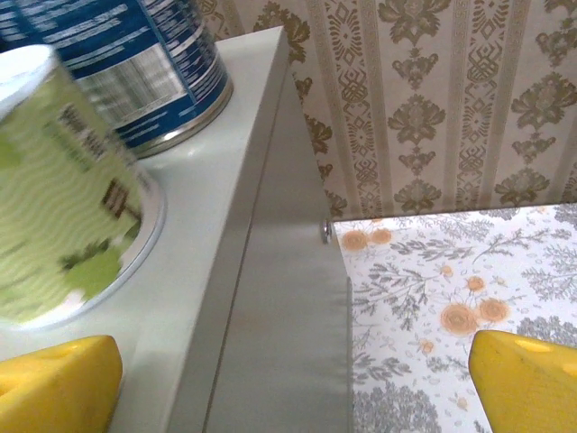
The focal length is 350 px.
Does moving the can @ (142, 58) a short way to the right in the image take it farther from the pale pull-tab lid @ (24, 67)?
Yes
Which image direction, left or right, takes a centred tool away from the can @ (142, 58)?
Right
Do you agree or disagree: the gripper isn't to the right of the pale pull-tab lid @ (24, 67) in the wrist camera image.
Disagree
